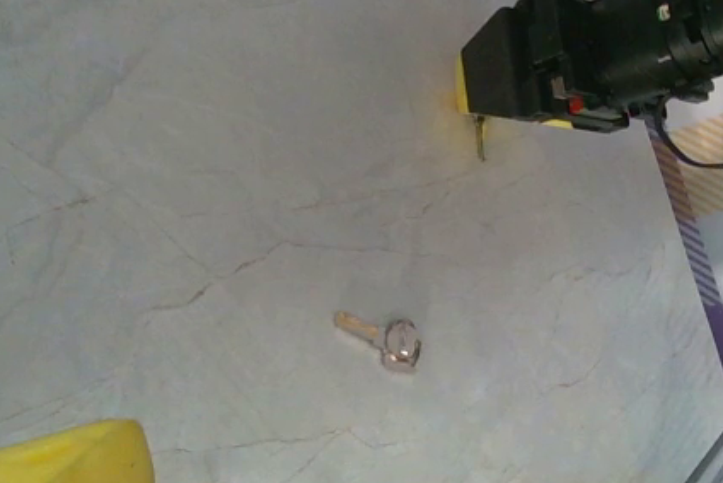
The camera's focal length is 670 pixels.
1. The small key at (396, 342) left of the gripper?
Yes.
2. What is the depth gap between the gripper fingertips and the small key at (396, 342), along the approach direction only?
0.192 m.
